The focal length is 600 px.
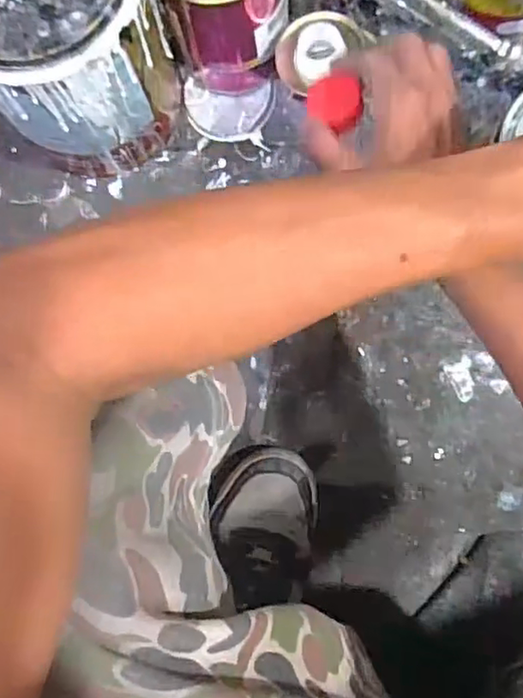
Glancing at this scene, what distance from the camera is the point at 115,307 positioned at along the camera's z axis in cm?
19.5

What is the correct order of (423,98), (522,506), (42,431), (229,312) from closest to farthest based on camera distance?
(42,431)
(229,312)
(423,98)
(522,506)

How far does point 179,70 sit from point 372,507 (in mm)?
469

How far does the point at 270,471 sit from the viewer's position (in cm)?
55.2

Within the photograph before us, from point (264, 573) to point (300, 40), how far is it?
1.517 ft

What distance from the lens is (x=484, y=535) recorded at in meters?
0.589

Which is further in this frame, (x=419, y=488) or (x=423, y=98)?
(x=419, y=488)

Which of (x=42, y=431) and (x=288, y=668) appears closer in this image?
(x=42, y=431)

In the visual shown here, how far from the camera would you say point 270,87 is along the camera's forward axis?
58.6 cm

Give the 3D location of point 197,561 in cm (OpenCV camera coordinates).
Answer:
(-2.9, 9.5, 26.9)

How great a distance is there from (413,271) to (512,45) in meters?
0.395

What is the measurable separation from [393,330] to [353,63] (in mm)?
252

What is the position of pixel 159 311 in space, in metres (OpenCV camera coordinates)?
(-0.034, -0.012, 0.200)

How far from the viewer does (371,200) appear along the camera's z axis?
0.762 feet

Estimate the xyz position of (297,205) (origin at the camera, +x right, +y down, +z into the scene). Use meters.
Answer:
(0.013, -0.052, 0.221)

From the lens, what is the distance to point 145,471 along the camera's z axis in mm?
242

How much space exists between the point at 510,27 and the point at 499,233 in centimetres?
37.8

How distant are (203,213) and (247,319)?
0.040 metres

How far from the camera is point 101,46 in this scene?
1.301 ft

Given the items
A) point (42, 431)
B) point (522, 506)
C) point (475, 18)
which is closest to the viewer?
point (42, 431)

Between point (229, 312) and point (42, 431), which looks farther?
point (229, 312)

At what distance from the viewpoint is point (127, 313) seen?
0.641 ft

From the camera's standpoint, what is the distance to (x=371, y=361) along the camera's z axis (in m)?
0.586
